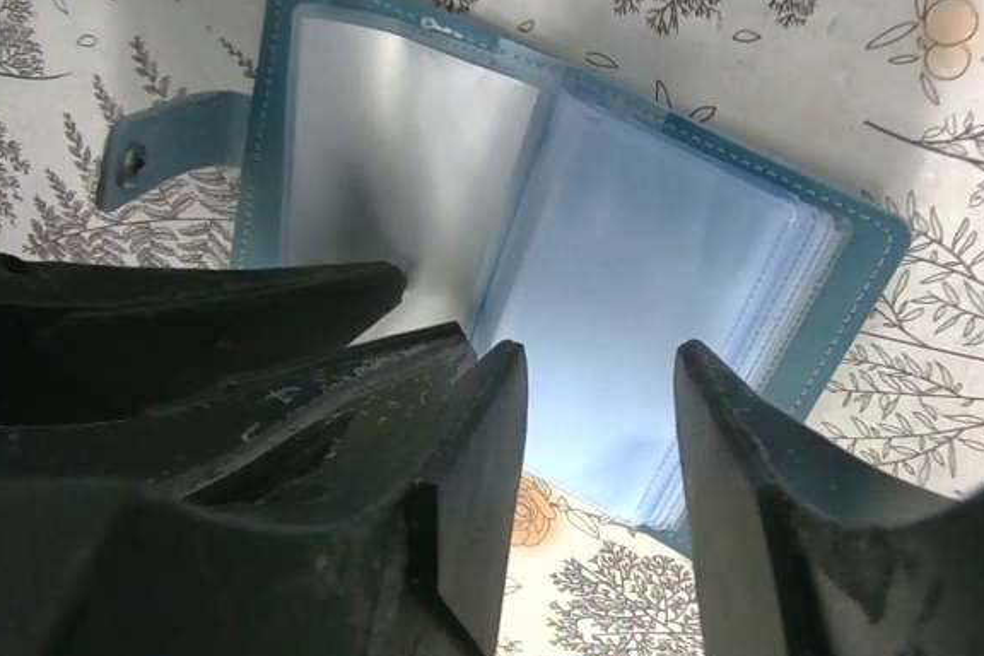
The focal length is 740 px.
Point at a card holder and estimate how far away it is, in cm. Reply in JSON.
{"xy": [593, 231], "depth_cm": 16.8}
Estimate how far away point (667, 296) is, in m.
0.168
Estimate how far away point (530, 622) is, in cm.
23.1
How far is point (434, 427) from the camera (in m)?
0.097
